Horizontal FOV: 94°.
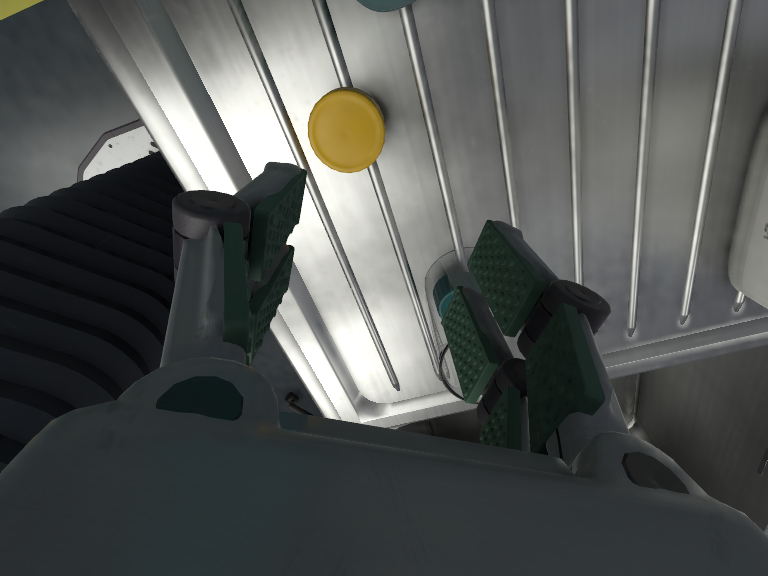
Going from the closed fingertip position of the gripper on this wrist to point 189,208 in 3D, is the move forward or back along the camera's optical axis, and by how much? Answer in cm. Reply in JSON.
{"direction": "back", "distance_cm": 5.5}

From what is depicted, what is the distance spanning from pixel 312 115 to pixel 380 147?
4.3cm

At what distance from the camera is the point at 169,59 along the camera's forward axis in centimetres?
20.6

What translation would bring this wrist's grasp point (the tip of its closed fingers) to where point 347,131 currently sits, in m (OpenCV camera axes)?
(-0.021, -0.088, 0.083)

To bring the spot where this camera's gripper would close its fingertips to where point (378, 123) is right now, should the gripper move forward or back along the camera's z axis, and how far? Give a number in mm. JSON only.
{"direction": "forward", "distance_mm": 81}

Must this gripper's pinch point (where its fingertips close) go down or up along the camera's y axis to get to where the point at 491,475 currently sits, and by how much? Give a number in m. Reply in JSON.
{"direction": "down", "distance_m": 0.025}

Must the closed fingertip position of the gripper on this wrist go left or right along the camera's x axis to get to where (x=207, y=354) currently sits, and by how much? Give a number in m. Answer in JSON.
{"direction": "left", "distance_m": 0.024}

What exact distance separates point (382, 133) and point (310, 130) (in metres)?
0.043

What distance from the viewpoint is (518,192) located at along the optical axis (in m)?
0.258

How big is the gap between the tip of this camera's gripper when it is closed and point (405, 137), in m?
0.144

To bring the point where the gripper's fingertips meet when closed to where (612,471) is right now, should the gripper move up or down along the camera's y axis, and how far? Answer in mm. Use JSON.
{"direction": "down", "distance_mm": 29}

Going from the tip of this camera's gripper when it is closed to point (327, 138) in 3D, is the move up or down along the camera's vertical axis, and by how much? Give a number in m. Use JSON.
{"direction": "up", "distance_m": 0.084}

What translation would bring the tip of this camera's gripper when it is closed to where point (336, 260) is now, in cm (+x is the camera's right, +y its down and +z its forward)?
(-3.7, -1.7, 15.5)

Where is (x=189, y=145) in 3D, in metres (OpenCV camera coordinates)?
(-0.126, -0.092, 0.231)

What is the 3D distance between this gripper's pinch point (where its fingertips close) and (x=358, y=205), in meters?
0.144

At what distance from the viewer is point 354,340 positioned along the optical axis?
12.89 inches

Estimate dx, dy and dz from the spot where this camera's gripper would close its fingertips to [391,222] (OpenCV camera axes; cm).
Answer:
(0.6, -4.3, 13.6)

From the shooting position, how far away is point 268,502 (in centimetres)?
3.0

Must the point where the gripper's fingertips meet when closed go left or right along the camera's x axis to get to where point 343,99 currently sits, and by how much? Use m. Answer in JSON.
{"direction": "left", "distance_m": 0.023}

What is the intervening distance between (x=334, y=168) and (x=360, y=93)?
45 mm
